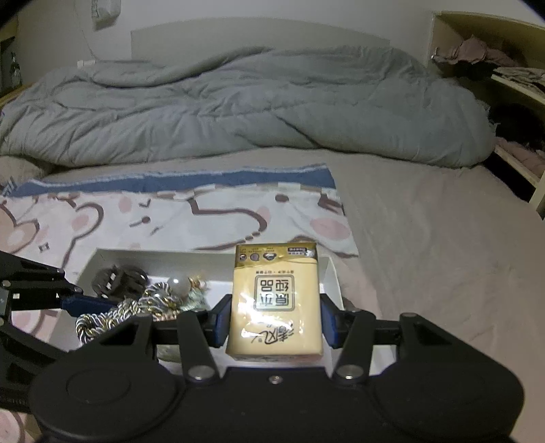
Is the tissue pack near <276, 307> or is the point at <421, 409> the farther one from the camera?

The tissue pack near <276, 307>

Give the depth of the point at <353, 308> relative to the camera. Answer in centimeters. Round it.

Approx. 26 cm

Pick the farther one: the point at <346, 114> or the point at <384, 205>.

The point at <346, 114>

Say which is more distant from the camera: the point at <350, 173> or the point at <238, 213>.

The point at <350, 173>

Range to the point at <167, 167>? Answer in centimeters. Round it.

Approx. 54 cm

